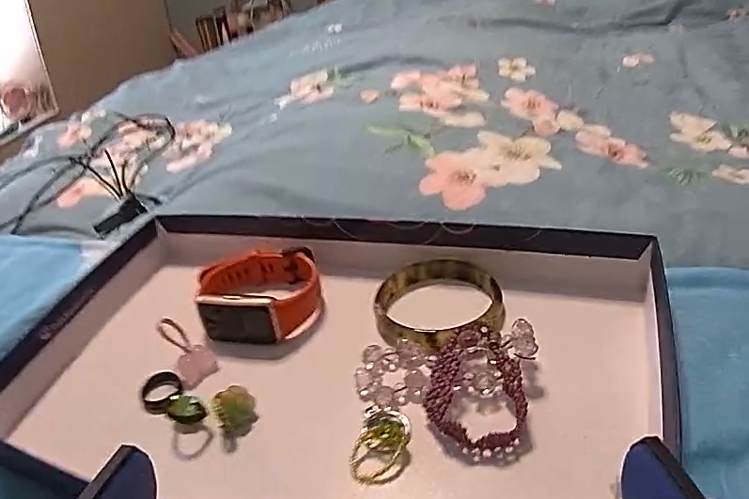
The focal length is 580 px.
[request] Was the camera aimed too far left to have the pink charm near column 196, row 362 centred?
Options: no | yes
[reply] no
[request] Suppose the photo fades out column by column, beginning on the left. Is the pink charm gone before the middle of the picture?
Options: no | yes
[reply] yes
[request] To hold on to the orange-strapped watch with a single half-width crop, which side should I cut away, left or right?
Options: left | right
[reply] right
